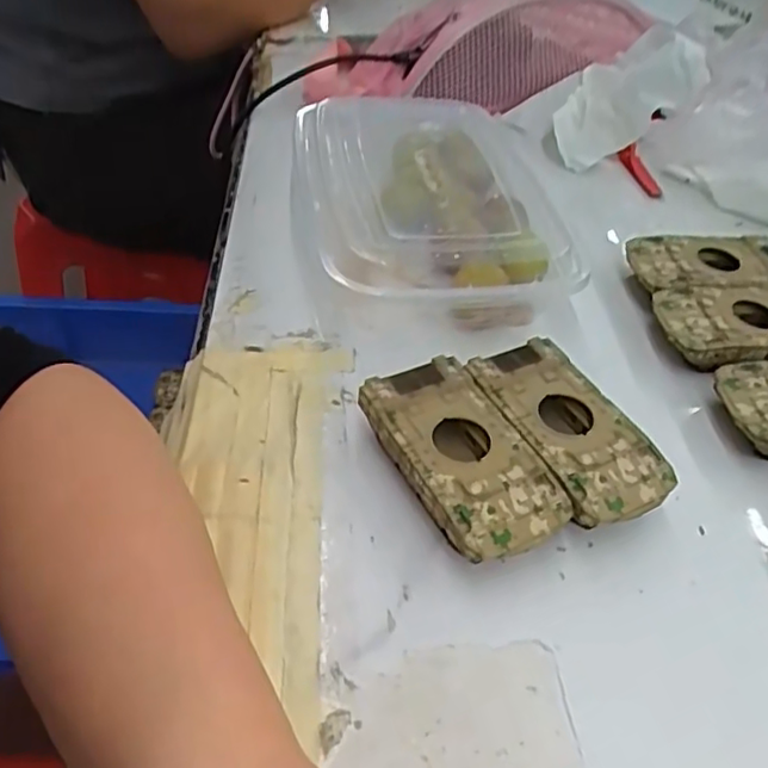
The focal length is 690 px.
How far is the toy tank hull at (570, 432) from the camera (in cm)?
31.2
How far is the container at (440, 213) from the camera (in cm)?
42.5
